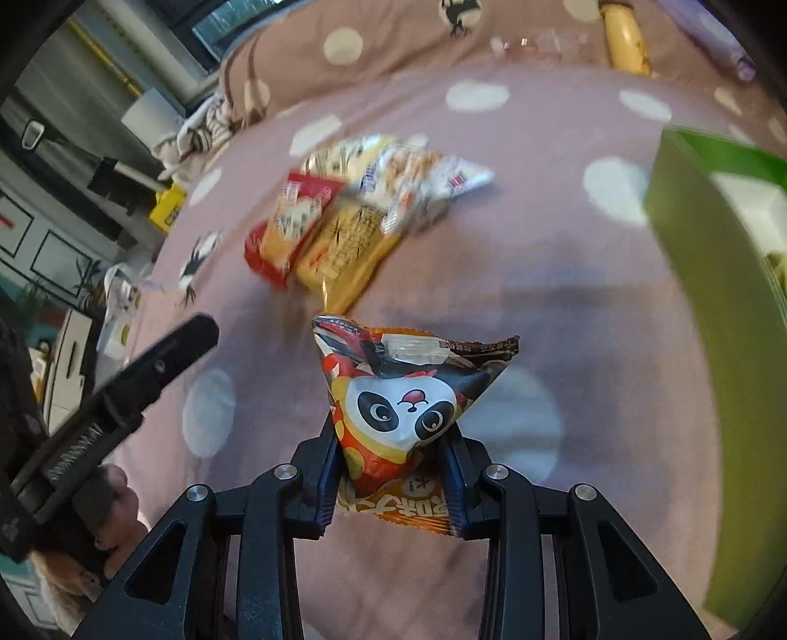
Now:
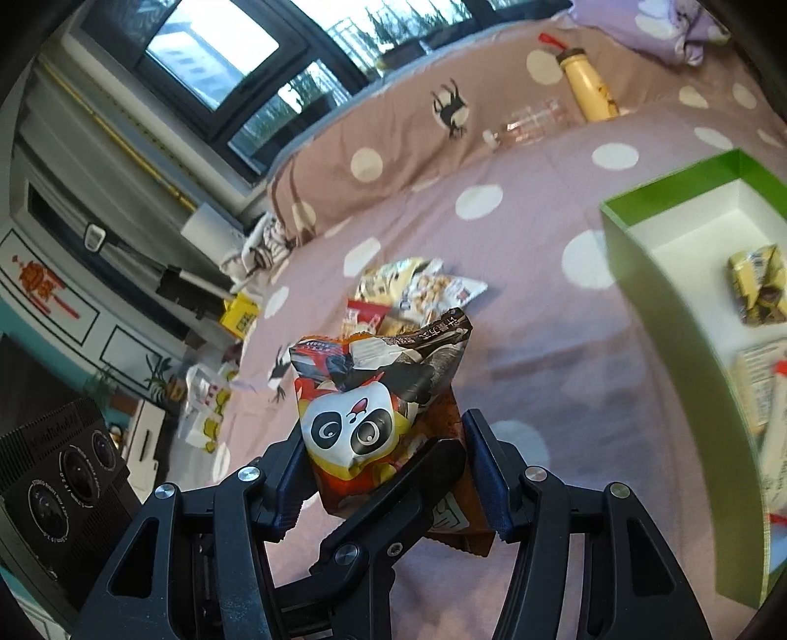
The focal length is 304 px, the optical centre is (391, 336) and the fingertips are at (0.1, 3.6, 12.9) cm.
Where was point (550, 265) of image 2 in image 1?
[568, 179]
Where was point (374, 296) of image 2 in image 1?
[324, 172]
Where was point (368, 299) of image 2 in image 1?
[315, 173]
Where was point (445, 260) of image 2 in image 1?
[431, 139]
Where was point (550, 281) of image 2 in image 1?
[569, 196]
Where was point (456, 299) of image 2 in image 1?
[446, 184]
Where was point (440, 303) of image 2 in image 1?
[422, 184]
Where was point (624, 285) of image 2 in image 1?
[660, 229]
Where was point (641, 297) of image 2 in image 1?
[682, 249]
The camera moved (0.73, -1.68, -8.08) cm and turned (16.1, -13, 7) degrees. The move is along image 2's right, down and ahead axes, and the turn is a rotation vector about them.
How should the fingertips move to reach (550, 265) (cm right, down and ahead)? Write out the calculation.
Match in image 1: (568, 179)
Lens distortion: too large to triangulate
Depth ≈ 24.6 cm
Right of the camera ≈ 14.5 cm
Down from the camera ≈ -6.6 cm
Offset = (right, down, depth) - fingertips = (14.5, -6.6, 24.6) - (0.1, 3.6, 12.9) = (14.4, -10.2, 11.7) cm
Between the fingers? no
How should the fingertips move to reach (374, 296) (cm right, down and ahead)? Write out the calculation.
Match in image 1: (324, 172)
Lens distortion: too large to triangulate
Depth ≈ 34.3 cm
Right of the camera = (x - centre x) × depth / focal length = (374 - 391) × 34.3 / 304 = -1.9 cm
Down from the camera = (y - centre y) × depth / focal length = (296 - 336) × 34.3 / 304 = -4.5 cm
Offset = (right, down, depth) - fingertips = (-1.9, -4.5, 34.3) - (0.1, 3.6, 12.9) = (-2.0, -8.1, 21.4) cm
Between the fingers? no
